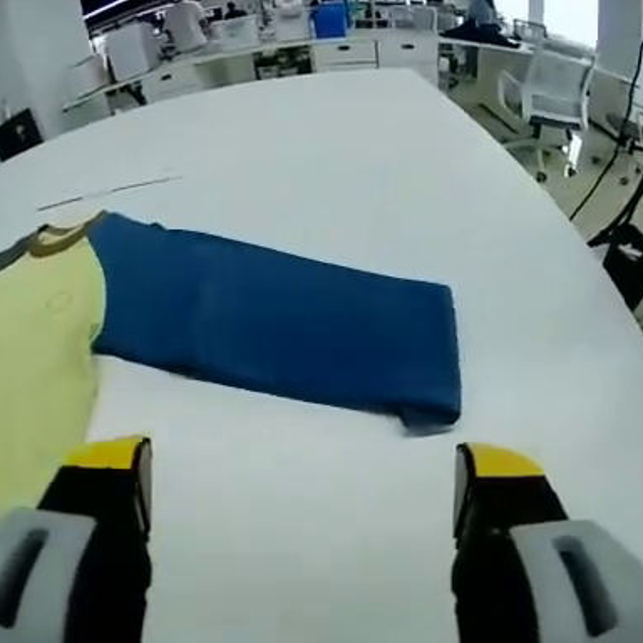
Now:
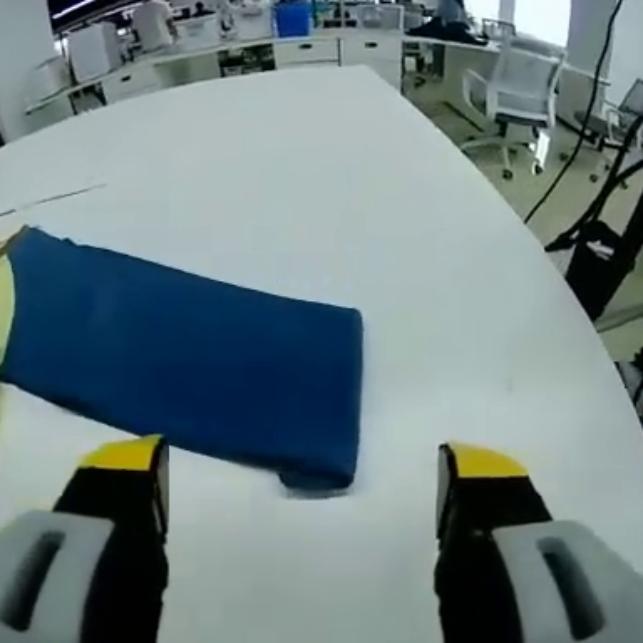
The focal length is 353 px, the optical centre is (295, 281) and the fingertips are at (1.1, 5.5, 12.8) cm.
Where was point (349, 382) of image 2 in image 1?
[446, 342]
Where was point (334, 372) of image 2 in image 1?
[430, 334]
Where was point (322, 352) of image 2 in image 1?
[417, 319]
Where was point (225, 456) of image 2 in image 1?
[342, 403]
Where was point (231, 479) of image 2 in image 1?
[350, 423]
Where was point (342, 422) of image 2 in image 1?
[443, 372]
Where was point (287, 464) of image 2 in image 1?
[402, 406]
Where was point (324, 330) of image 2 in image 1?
[417, 301]
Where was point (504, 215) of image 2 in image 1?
[551, 211]
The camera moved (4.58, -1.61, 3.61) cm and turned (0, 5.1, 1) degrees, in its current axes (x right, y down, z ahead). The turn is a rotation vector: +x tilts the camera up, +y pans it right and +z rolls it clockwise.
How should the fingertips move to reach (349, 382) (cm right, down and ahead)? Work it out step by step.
Same point in image 1: (446, 342)
Lens distortion: too large to triangulate
Depth ≈ 17.5 cm
Right of the camera ≈ 2.8 cm
Down from the camera ≈ 5.2 cm
From the fingertips = (right, down, depth) - fingertips = (2.8, 5.2, 17.5) - (1.1, 5.5, 12.8) = (1.7, -0.3, 4.7) cm
Between the fingers? no
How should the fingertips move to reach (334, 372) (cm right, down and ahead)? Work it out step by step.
Same point in image 1: (430, 334)
Lens distortion: too large to triangulate
Depth ≈ 18.1 cm
Right of the camera = (x - centre x) · depth / focal length = (334 - 295) · 18.1 / 353 = 2.0 cm
Down from the camera = (y - centre y) · depth / focal length = (372 - 281) · 18.1 / 353 = 4.7 cm
From the fingertips = (right, down, depth) - fingertips = (2.0, 4.7, 18.1) - (1.1, 5.5, 12.8) = (0.9, -0.8, 5.3) cm
Between the fingers? no
